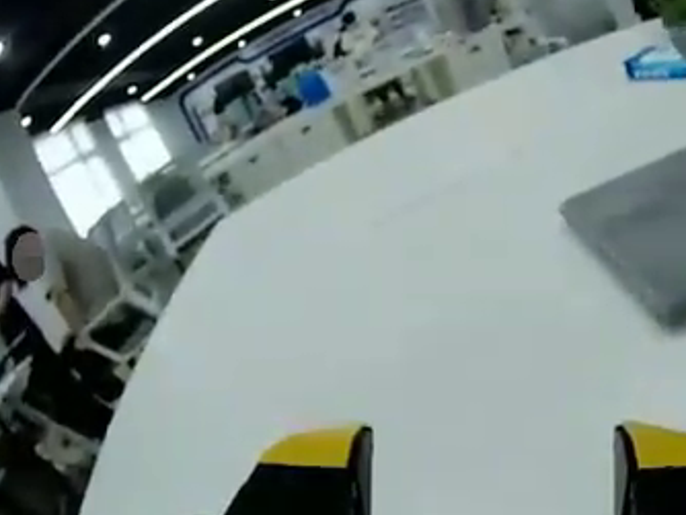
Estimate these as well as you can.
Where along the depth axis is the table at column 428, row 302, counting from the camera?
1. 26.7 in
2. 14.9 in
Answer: 2
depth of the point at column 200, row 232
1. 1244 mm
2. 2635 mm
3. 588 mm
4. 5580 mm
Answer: 2
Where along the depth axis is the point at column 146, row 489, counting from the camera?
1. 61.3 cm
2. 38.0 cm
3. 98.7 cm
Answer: 2
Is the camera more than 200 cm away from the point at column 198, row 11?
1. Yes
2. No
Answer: 1
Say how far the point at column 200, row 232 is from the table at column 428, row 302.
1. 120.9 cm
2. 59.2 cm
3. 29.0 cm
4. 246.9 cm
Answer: 4
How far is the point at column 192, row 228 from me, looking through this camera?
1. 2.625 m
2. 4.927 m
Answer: 1
